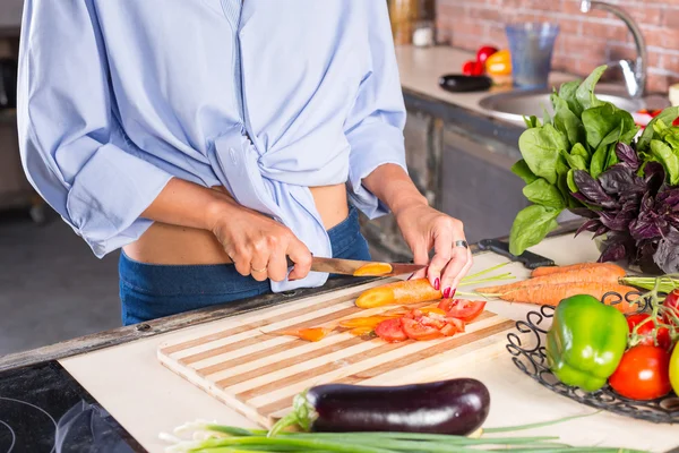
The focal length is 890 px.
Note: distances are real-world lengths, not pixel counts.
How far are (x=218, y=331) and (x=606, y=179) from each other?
662 mm

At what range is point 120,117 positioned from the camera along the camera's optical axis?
142 centimetres

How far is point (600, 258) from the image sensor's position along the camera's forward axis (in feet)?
4.84

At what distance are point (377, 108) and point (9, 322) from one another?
2581mm

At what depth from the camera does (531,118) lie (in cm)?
151

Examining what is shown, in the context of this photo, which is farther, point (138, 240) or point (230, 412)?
point (138, 240)

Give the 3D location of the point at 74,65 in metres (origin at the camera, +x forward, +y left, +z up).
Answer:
(1.33, 0.40, 0.24)

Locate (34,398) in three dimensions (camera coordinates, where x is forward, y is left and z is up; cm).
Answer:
(109, 37, -21)

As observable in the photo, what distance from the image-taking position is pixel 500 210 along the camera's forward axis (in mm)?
2666

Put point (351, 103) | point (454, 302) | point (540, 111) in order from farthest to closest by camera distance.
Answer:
point (540, 111)
point (351, 103)
point (454, 302)

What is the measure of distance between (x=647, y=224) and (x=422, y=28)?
2600 millimetres

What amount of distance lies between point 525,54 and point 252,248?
6.48 ft

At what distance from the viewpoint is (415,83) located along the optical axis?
3127 mm

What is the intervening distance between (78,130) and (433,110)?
1717 millimetres

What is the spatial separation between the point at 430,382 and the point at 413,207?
510mm

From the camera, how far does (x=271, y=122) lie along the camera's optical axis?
4.75 ft

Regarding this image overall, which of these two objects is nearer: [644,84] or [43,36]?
[43,36]

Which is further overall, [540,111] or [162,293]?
[540,111]

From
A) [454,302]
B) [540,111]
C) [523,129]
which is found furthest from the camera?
[540,111]

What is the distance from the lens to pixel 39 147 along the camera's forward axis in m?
1.33

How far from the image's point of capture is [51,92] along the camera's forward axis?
4.35ft

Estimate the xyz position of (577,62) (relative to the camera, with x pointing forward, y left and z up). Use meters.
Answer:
(3.18, -0.85, 0.58)

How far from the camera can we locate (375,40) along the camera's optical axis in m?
1.64
